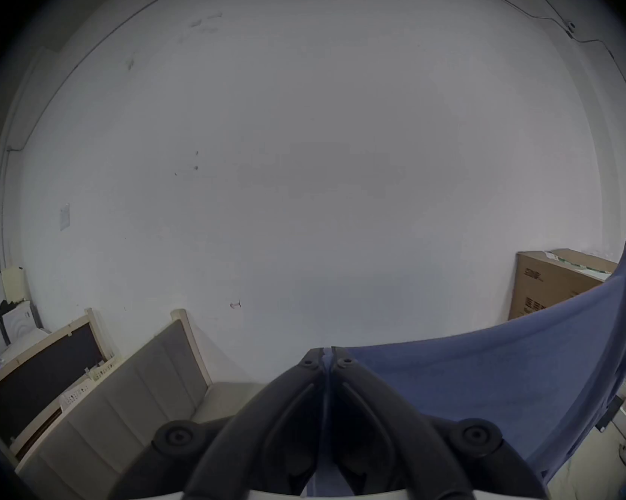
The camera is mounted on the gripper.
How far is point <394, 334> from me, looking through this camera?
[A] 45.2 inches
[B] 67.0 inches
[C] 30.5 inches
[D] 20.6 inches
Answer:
[C] 30.5 inches
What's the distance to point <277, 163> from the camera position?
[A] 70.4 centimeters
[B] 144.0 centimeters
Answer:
[A] 70.4 centimeters
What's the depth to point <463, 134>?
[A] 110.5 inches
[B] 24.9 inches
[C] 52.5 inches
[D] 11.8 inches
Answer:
[B] 24.9 inches
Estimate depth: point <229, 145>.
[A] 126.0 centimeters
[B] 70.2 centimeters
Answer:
[B] 70.2 centimeters
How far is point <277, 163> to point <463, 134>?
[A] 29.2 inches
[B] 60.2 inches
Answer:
[A] 29.2 inches
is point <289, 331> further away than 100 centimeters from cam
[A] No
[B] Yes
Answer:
[A] No
